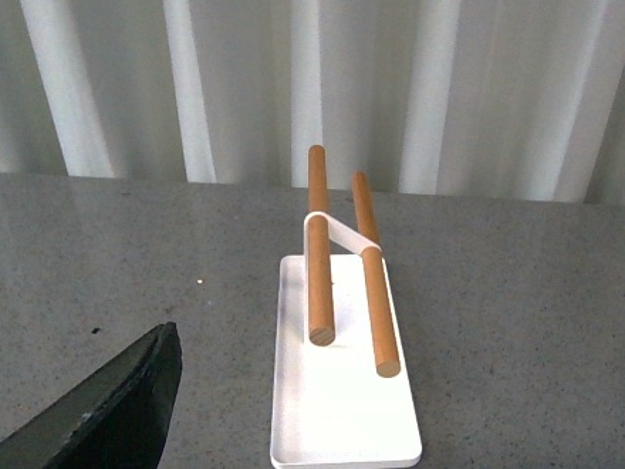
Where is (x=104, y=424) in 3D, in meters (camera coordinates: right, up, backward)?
(-0.027, -0.025, -0.077)

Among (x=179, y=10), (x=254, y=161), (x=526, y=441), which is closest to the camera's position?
(x=526, y=441)

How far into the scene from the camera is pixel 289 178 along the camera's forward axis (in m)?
0.771

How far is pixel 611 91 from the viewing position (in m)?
0.627

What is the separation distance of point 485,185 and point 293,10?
329 millimetres

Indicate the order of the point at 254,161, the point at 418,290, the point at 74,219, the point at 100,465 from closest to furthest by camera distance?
1. the point at 100,465
2. the point at 418,290
3. the point at 74,219
4. the point at 254,161

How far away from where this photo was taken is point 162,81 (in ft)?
2.335

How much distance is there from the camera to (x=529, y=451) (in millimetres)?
392

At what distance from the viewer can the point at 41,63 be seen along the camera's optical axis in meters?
0.677

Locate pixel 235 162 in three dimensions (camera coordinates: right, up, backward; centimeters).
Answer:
(-9.9, 9.3, -74.2)

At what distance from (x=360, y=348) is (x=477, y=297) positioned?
141mm

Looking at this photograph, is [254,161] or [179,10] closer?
[179,10]

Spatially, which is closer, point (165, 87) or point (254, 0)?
point (254, 0)

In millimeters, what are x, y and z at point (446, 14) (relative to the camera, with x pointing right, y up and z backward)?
(144, 235, -596)

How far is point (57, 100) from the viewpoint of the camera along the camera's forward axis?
2.307 feet

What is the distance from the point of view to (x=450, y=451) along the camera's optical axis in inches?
15.49

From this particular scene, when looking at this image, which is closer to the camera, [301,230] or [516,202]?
[301,230]

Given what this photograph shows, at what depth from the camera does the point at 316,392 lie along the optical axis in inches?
17.28

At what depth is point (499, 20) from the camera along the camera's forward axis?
60.8cm

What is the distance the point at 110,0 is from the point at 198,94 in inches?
5.62

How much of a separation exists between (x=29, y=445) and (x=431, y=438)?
373 millimetres

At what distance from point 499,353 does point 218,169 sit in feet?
1.384

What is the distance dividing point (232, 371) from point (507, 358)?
0.755ft
